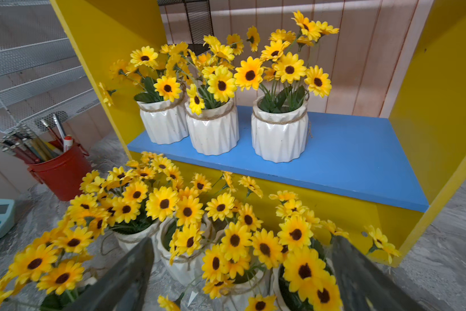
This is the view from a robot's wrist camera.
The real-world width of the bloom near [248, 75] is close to 3 centimetres.
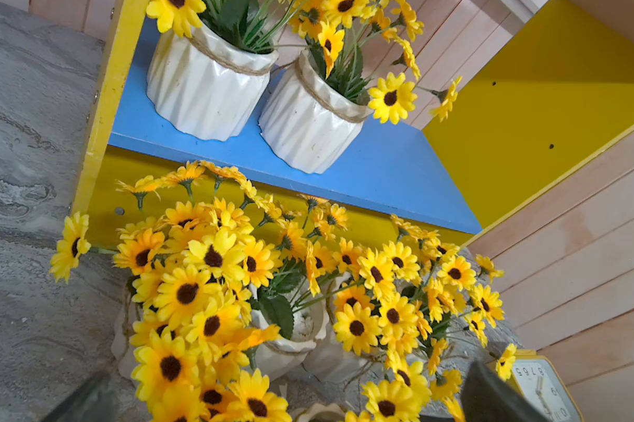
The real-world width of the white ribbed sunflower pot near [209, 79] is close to 9 centimetres.
